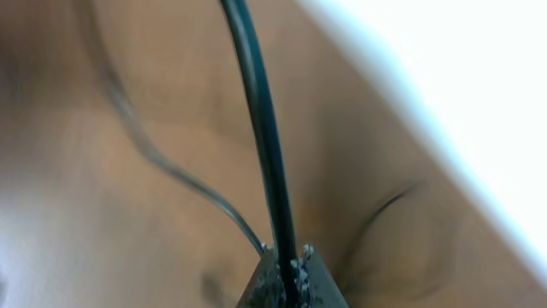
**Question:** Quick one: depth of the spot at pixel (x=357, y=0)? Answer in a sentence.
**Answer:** The spot at pixel (x=357, y=0) appears at a camera distance of 16.1 inches.

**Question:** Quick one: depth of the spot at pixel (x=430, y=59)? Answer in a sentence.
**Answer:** The spot at pixel (x=430, y=59) appears at a camera distance of 15.8 inches.

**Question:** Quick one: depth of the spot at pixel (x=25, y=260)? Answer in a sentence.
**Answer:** The spot at pixel (x=25, y=260) appears at a camera distance of 12.1 inches.

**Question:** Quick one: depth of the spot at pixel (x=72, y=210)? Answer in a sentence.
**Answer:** The spot at pixel (x=72, y=210) appears at a camera distance of 13.1 inches.

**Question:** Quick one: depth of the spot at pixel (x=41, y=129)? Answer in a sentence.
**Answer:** The spot at pixel (x=41, y=129) appears at a camera distance of 13.3 inches.

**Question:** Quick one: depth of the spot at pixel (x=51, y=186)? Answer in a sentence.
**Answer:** The spot at pixel (x=51, y=186) appears at a camera distance of 13.0 inches.

